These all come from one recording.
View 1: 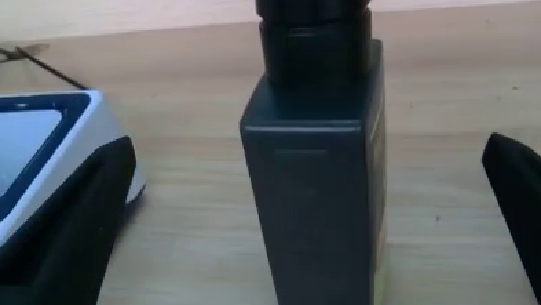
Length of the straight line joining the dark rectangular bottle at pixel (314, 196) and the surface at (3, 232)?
4.6 inches
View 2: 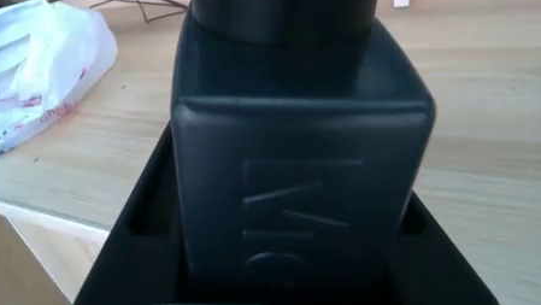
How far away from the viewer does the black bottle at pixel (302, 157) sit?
2.3 inches
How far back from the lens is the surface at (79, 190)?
12.0 inches
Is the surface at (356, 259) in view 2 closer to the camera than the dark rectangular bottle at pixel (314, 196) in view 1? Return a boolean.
true
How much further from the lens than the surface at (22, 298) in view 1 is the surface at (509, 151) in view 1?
1.5 inches
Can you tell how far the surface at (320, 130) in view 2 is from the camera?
2.2 inches
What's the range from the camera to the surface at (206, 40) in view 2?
2.6 inches
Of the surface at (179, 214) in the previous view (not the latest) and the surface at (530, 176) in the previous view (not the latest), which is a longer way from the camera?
the surface at (179, 214) in the previous view (not the latest)
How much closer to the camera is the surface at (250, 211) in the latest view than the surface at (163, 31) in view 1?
15.6 inches
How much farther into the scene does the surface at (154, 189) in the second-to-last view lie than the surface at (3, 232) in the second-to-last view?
3.6 inches
